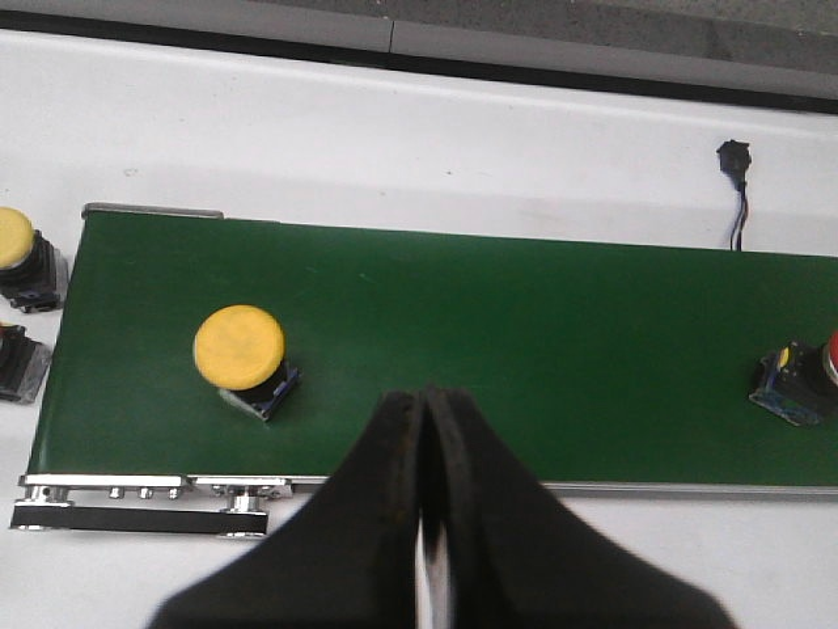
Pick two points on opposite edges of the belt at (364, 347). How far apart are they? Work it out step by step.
Actual size ≈ 40.4 cm
Edges: (57, 343), (768, 354)
Size in pixels = sqrt((768 - 57)^2 + (354 - 343)^2) = 711 px
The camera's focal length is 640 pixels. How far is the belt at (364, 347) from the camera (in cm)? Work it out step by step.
Distance = focal length * actual size / size in pixels = 640 * 40.4 / 711 = 36.4 cm
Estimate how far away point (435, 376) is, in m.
0.362
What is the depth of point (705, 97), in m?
0.554
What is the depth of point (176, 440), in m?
0.330
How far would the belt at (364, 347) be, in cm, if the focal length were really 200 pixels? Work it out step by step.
Distance = focal length * actual size / size in pixels = 200 * 40.4 / 711 = 11.4 cm
